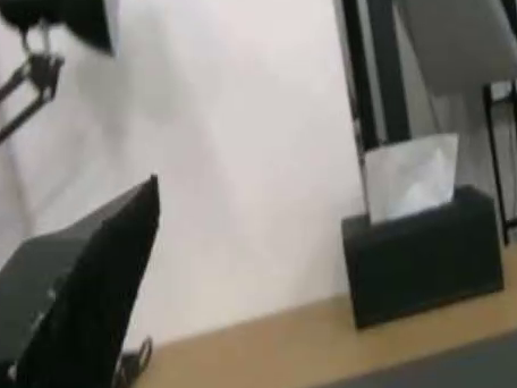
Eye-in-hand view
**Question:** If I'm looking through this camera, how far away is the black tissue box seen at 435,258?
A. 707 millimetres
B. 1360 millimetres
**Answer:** A.

